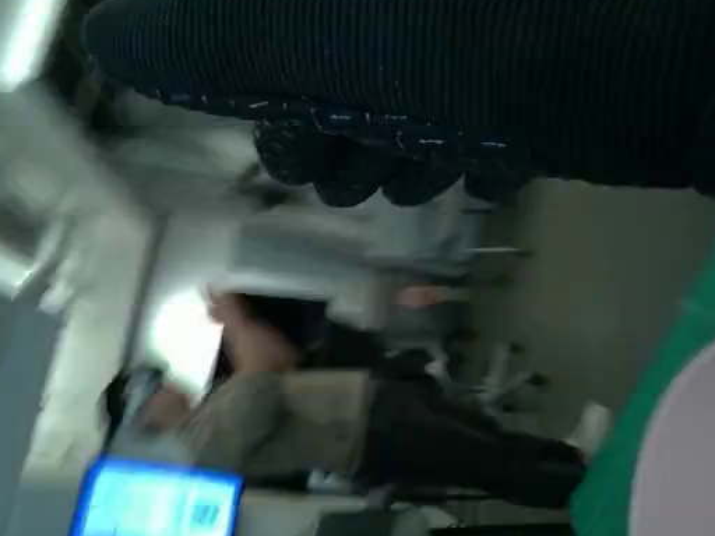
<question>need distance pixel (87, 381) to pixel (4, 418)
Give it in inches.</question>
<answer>Just about 34.6 inches.</answer>
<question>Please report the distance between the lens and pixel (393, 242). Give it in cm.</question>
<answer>345.5 centimeters, roughly.</answer>
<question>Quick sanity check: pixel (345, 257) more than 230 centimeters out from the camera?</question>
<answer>Yep</answer>
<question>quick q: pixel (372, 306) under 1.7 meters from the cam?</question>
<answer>Nope</answer>
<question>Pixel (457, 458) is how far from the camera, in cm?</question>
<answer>Around 163.8 centimeters.</answer>
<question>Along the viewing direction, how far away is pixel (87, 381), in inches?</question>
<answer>I'd say 155.4 inches.</answer>
